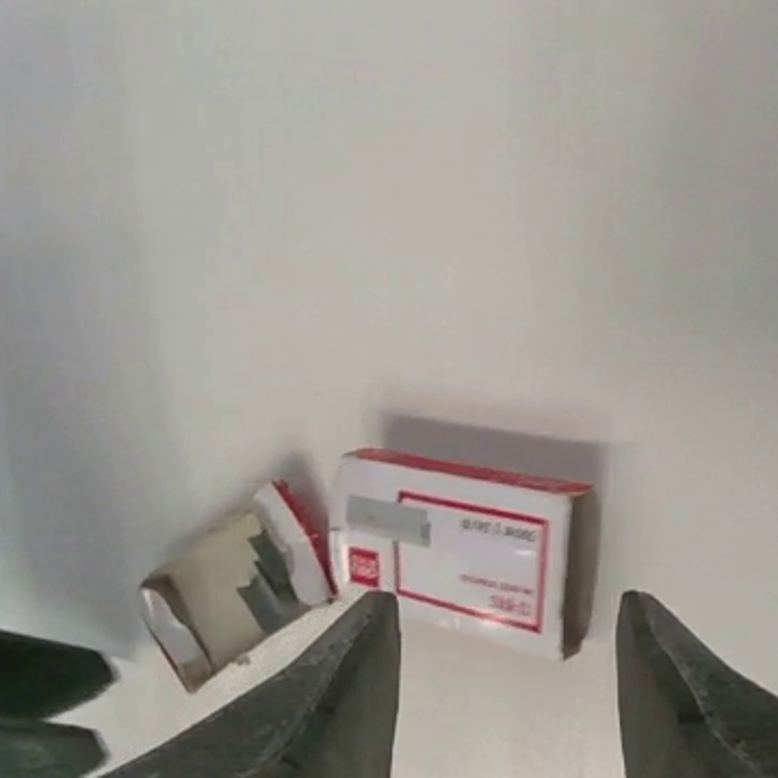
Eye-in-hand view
The breadth of the box near (467, 538) is about 4cm.
